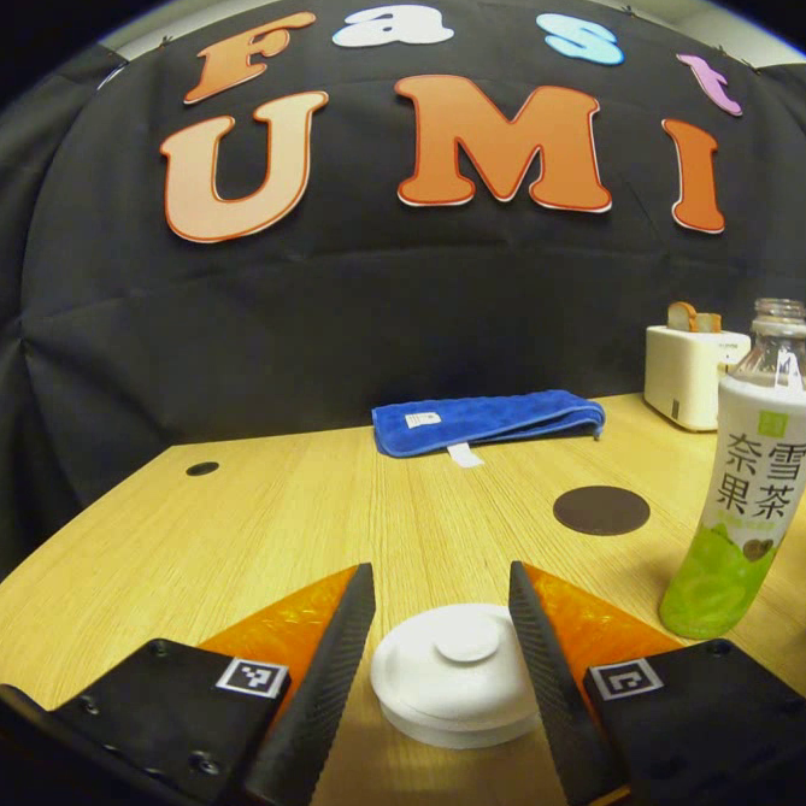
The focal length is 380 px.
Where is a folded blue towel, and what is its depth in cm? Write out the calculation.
Pixel: (487, 418)
Endpoints: (373, 433), (603, 408)
Span in pixels = sqrt((603 - 373)^2 + (433 - 408)^2) = 231 px
Real span ≈ 36.4 cm
Depth = focal length * real span / span in pixels = 380 * 36.4 / 231 = 59.9 cm
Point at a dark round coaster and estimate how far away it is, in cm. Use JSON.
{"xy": [601, 510], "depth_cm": 35.1}
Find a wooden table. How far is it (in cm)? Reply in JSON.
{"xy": [246, 536], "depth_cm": 34.7}
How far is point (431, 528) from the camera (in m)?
0.362
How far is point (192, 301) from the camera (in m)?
0.535
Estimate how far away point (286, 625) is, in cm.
9.4
